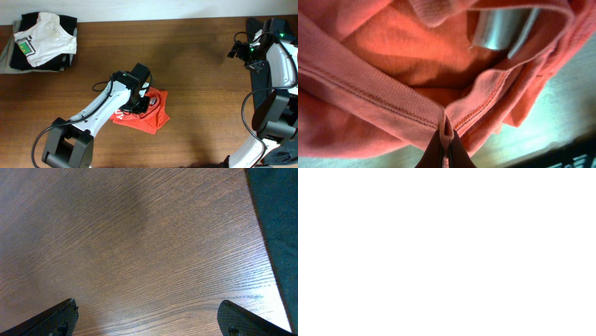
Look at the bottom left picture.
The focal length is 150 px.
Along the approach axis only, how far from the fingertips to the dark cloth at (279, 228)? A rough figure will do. 9 cm
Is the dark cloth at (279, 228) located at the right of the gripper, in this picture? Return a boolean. true
